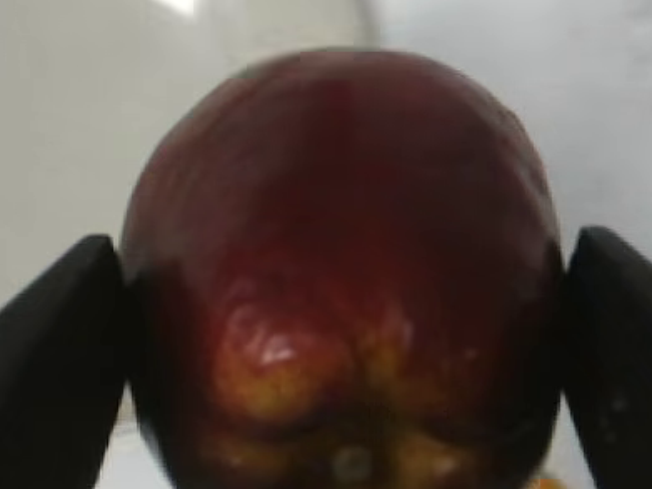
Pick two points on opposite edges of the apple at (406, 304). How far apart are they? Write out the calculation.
True size ≈ 5.6 cm
Opposite edges: (137, 304), (557, 304)
Size in pixels = 557 - 137 = 420 px
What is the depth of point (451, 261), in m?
0.100
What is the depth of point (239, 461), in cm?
9.6
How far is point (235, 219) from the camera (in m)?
0.102
